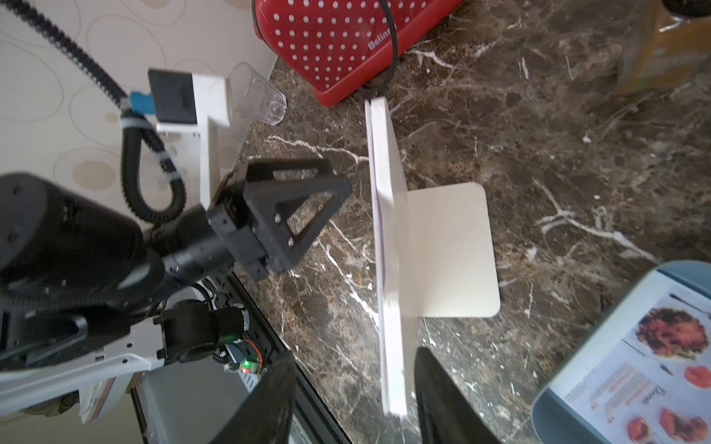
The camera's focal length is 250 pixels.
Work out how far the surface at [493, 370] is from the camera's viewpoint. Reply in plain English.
The estimated depth of the surface at [493, 370] from the camera is 27.7 centimeters.
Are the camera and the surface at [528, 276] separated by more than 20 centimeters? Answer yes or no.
Yes.
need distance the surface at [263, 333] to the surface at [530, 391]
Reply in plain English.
Going straight from the surface at [263, 333] to the surface at [530, 391] covers 41.2 centimeters.
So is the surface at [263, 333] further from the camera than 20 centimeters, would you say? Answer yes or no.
Yes.
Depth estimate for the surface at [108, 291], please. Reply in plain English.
Looking through the camera, the surface at [108, 291] is about 16.0 centimeters away.
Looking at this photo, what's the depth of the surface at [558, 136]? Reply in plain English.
The depth of the surface at [558, 136] is 26.8 centimeters.
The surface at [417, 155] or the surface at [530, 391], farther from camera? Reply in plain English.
Of the surface at [417, 155] and the surface at [530, 391], the one sitting further away is the surface at [417, 155].
